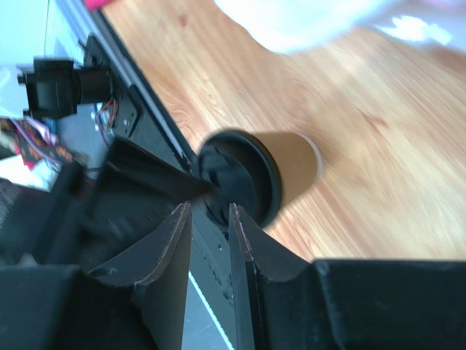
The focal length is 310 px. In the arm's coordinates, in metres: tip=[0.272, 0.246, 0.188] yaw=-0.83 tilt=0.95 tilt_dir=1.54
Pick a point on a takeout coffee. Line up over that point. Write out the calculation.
Takeout coffee: at (301, 157)
Spot straight below the gripper: (357, 153)
Offset right in the picture ≈ -0.032 m
Offset up in the picture ≈ -0.003 m
Picture right, in the arm's axes = (cos(yaw), sin(yaw)) = (cos(-0.83), sin(-0.83)) = (0.675, -0.738)
Picture up, in the arm's axes = (-sin(yaw), cos(yaw)) = (0.738, 0.675)
Move = offset right * picture right + offset up * picture up = -0.032 * (0.675, -0.738) + (-0.003) * (0.738, 0.675) = (-0.024, 0.022) m
Goal = tip + move = (0.272, 0.246) + (-0.024, 0.022) = (0.248, 0.268) m
Length of the move = sqrt((-0.024)^2 + 0.022^2) = 0.033 m
Lined up before moving (within 0.02 m)? 0.033 >= 0.02, so no
